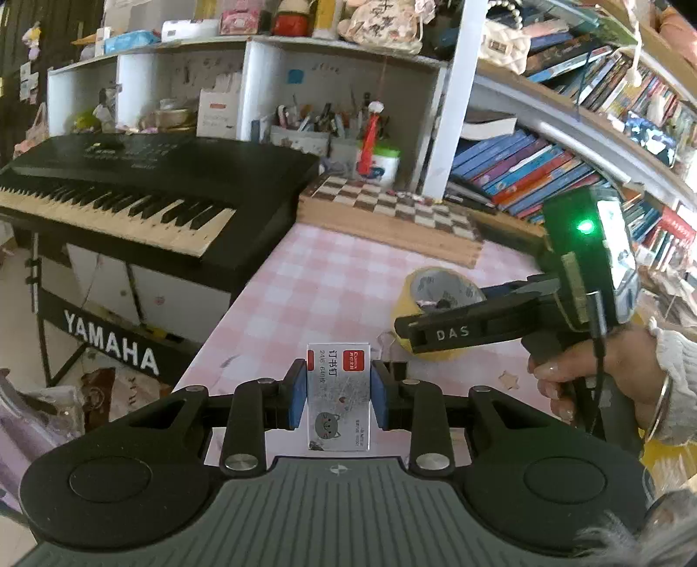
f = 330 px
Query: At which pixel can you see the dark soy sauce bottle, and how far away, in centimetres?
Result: I don't see a dark soy sauce bottle.
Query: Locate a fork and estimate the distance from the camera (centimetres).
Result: I can't answer that: there isn't a fork in the photo.
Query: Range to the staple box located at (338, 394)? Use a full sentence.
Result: The image puts the staple box located at (338, 394) at a depth of 13.1cm.
